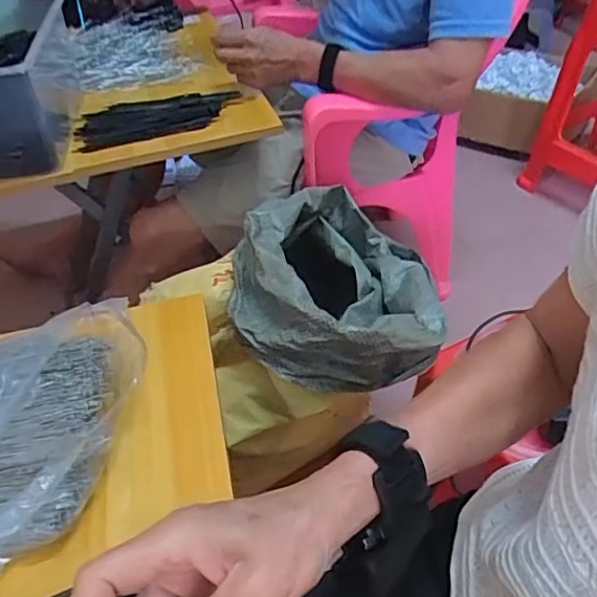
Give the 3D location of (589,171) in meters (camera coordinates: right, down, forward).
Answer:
(0.798, -0.345, 1.593)

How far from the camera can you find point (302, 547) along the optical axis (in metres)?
0.25

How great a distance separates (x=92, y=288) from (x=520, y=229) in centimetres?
116.5

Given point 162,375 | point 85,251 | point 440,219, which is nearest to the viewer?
point 162,375

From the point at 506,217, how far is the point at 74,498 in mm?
1480

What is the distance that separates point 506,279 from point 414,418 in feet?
4.87

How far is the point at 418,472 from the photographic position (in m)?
0.31

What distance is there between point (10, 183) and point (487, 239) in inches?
49.17

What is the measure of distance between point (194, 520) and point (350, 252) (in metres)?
0.65

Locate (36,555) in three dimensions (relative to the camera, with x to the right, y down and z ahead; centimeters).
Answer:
(-18.6, 18.4, 41.1)

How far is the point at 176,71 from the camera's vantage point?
990 mm

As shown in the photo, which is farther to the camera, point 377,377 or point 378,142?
point 378,142

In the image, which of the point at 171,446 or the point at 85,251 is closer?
the point at 171,446

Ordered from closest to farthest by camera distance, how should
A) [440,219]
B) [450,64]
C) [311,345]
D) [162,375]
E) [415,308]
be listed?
[311,345]
[162,375]
[415,308]
[450,64]
[440,219]

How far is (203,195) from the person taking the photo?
3.142 feet

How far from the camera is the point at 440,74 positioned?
0.88 metres

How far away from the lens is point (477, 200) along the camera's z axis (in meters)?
1.60

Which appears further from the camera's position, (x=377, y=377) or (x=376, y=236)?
(x=376, y=236)

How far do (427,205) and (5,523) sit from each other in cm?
98.5

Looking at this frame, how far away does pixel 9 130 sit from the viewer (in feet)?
2.40

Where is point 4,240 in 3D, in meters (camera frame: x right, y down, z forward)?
(-0.646, -0.122, 1.355)

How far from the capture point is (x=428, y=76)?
877 millimetres

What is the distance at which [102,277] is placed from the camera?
146.2cm
